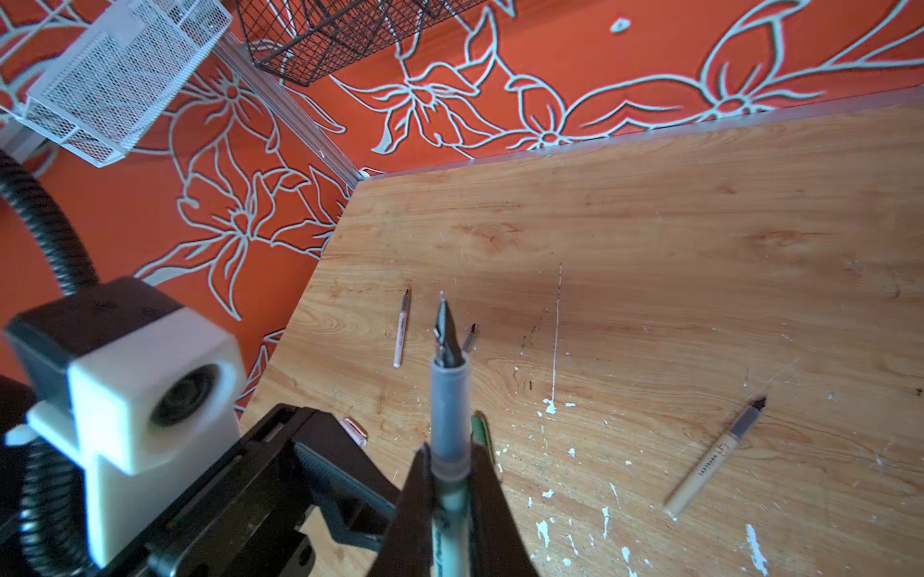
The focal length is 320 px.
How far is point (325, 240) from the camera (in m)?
0.800
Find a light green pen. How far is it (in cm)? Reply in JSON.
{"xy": [451, 401], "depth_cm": 7.8}
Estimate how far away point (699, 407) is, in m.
0.295
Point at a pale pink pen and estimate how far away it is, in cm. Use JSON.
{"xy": [401, 329], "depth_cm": 50.9}
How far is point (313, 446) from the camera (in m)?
0.146
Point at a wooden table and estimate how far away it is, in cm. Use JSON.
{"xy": [649, 240], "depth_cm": 38.5}
